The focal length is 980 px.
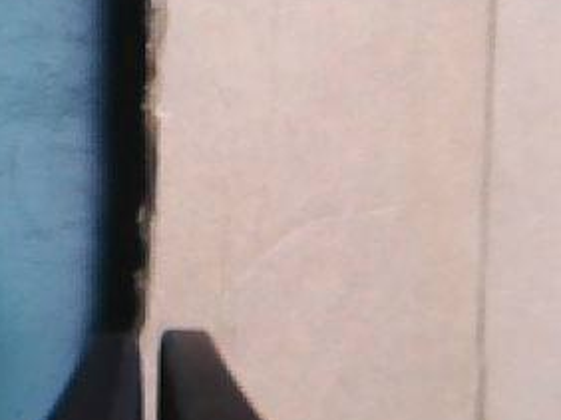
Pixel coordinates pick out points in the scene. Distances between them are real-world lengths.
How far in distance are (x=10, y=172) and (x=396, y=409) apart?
108 mm

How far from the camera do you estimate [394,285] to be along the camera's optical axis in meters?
0.242

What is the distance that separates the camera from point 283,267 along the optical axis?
228 millimetres

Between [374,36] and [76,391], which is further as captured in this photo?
[374,36]

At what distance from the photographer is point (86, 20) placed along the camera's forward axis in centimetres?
20.6

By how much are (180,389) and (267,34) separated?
0.457 ft

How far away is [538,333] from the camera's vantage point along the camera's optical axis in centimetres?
26.1

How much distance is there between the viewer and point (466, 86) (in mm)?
252

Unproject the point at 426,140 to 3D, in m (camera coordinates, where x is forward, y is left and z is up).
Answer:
(0.246, -0.035, 0.017)

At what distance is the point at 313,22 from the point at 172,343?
0.441 ft

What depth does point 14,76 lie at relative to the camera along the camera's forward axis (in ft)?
0.653

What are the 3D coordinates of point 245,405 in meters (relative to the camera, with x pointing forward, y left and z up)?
(0.099, 0.004, -0.019)

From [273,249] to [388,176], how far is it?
0.035 meters

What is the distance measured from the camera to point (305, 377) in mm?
231

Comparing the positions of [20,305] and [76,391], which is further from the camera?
[20,305]

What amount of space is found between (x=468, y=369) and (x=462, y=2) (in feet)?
0.296

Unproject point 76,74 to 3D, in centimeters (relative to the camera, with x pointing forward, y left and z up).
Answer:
(20.5, 4.3, 2.9)

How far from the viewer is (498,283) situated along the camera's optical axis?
0.839ft

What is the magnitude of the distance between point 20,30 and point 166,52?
33 mm

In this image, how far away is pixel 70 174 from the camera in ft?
0.672
